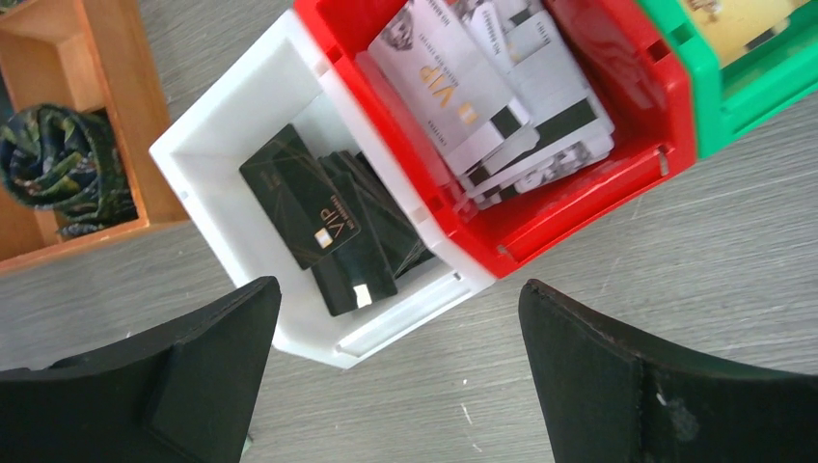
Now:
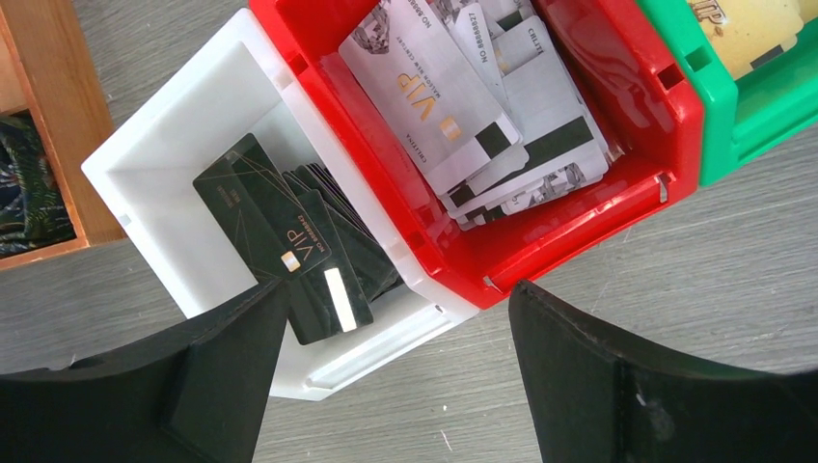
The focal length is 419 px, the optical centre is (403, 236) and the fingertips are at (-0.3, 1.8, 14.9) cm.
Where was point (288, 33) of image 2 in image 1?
[327, 29]
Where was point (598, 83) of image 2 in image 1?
[601, 69]
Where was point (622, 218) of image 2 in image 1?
[627, 189]
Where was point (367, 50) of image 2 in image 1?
[393, 48]
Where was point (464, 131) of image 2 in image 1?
[480, 115]
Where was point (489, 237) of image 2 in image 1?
[504, 215]
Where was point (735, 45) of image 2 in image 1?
[730, 30]
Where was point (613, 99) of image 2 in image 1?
[615, 83]
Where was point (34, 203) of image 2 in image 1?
[107, 185]
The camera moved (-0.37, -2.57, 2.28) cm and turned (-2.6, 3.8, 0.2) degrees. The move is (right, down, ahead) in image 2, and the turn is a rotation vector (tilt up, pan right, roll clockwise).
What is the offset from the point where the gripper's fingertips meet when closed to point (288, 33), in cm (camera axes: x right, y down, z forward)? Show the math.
Same point in image 1: (327, 29)
Lens distortion: small
Without the rotation = (327, 29) rotated by (2.6, -3.8, -0.2) degrees = (295, 2)
Parallax in y = 2 - 33 = -31 px
Pixels from centre = 2 - 236 = -234 px
Depth = (focal length × move down - pixels from centre × move ahead) / parallax = (419 × (-2.57) - (-234) × 2.28) / (-31) = (-1076.83 - (-533.52)) / (-31) = -543.31 / (-31) = 17.5 cm
Right of the camera = (x - centre x) × depth / focal length = (288 - 403) × 17.5 / 419 = -4.8 cm
Down from the camera = (y - centre y) × depth / focal length = (33 - 236) × 17.5 / 419 = -8.5 cm
From the fingertips = (right, down, depth) - fingertips = (-4.8, -8.5, 17.5) - (-0.3, 1.8, 14.9) = (-4.5, -10.3, 2.6) cm
Between the fingers? no
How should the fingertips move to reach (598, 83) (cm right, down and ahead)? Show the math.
Same point in image 1: (601, 69)
Lens distortion: small
Without the rotation = (601, 69) rotated by (2.6, -3.8, -0.2) degrees = (571, 51)
Parallax in y = 51 - 83 = -32 px
Pixels from centre = 51 - 236 = -185 px
Depth = (focal length × move down - pixels from centre × move ahead) / parallax = (419 × (-2.57) - (-185) × 2.28) / (-32) = (-1076.83 - (-421.8)) / (-32) = -655.03 / (-32) = 20.5 cm
Right of the camera = (x - centre x) × depth / focal length = (598 - 403) × 20.5 / 419 = 9.5 cm
Down from the camera = (y - centre y) × depth / focal length = (83 - 236) × 20.5 / 419 = -7.5 cm
From the fingertips = (right, down, depth) - fingertips = (9.5, -7.5, 20.5) - (-0.3, 1.8, 14.9) = (9.8, -9.3, 5.6) cm
Between the fingers? no
